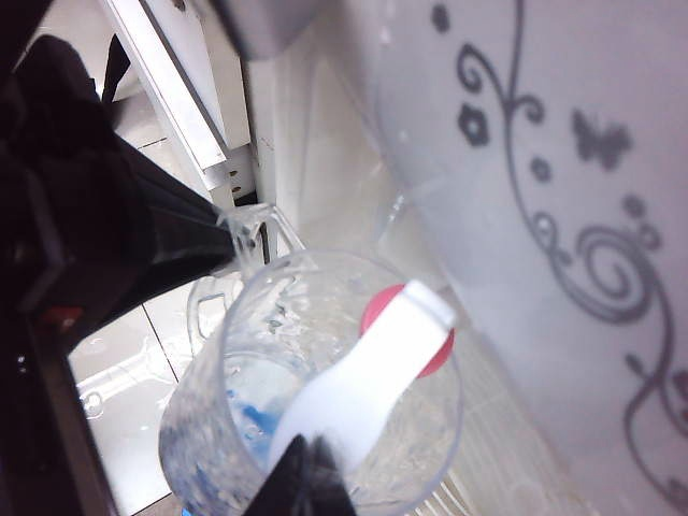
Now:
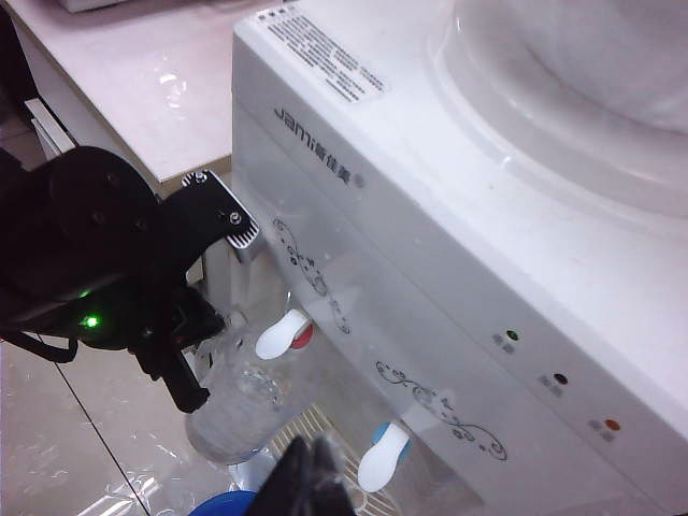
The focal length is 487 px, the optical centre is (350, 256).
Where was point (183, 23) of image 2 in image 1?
out of view
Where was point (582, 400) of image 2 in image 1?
out of view
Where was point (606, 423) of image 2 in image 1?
out of view
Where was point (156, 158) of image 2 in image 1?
out of view
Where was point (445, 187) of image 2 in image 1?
out of view
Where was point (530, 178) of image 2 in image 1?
out of view
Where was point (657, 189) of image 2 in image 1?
out of view
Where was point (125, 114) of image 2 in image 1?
out of view
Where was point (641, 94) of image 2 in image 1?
out of view
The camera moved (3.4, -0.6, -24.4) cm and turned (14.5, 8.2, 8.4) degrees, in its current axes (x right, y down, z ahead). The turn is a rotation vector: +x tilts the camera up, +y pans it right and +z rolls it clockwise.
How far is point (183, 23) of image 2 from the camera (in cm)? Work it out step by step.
Same point in image 1: out of view, so can't triangulate
Depth ~ 59.9 cm
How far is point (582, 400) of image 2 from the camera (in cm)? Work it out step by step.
Same point in image 1: out of view, so can't triangulate
Depth ~ 19.0 cm
